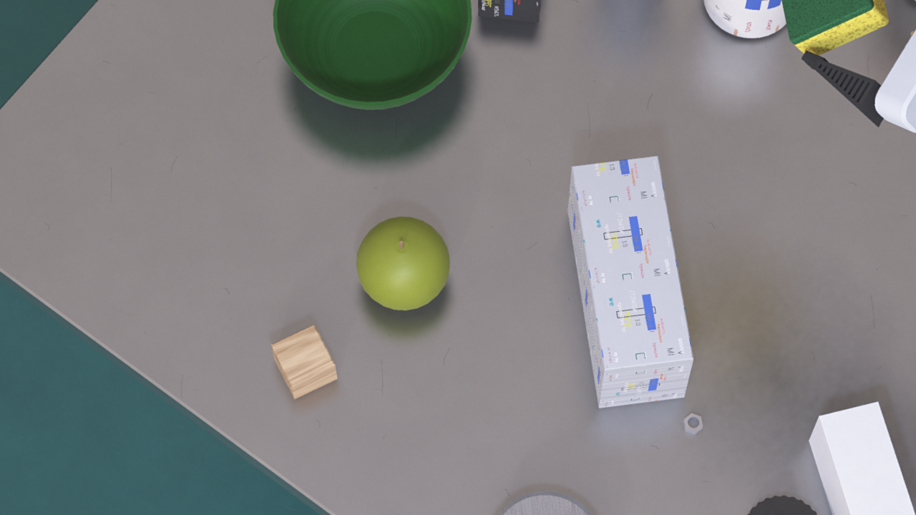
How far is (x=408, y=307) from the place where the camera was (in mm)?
1861

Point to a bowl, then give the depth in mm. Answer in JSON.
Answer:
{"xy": [372, 46], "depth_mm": 1971}

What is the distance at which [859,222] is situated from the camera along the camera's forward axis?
191.7 centimetres

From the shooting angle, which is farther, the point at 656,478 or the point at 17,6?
the point at 17,6

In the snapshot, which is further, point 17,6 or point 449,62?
point 17,6

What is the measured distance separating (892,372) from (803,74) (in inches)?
9.99

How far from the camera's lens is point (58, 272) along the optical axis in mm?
1907

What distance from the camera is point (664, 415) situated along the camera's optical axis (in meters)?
1.861

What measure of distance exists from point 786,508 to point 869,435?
0.084m

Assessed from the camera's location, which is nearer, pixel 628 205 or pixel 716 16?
pixel 628 205

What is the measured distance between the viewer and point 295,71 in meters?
1.904

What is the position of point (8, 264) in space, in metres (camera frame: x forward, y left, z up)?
(1.910, 0.345, -0.005)

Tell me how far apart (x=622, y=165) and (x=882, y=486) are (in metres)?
0.301

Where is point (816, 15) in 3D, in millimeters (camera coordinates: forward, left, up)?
(1608, -231, 156)

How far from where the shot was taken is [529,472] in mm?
1846

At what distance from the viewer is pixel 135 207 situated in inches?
75.85

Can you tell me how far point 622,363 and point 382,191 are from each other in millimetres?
263

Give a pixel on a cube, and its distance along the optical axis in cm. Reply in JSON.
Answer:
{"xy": [304, 361], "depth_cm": 184.1}

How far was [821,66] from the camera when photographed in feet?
5.249
